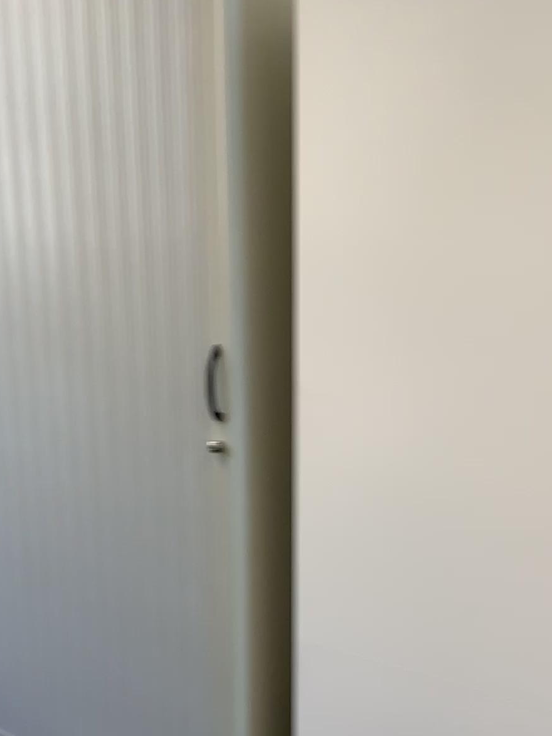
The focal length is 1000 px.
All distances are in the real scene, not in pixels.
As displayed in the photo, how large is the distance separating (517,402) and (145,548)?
93 cm

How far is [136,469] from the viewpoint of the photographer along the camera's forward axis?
7.05ft

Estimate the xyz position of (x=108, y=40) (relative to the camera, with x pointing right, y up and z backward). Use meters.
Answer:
(-0.32, 0.62, -1.97)

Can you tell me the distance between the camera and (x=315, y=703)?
2.00m

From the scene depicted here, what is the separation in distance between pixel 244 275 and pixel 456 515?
61 cm

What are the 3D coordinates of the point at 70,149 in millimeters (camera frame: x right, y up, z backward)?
(-412, 441, -2078)

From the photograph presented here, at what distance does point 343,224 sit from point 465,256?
23 cm

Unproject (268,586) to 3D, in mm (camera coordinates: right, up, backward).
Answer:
(-17, -474, -2169)

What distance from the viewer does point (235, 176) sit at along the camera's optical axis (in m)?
1.88

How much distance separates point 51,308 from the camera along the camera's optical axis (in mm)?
2204

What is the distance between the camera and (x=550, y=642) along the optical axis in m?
1.70

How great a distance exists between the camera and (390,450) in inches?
70.8

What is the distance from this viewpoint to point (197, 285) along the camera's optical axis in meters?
1.94

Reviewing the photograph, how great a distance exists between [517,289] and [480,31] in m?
0.41

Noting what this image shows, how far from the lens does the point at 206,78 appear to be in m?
1.84

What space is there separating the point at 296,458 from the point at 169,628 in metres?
0.54

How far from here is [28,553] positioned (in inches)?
95.4
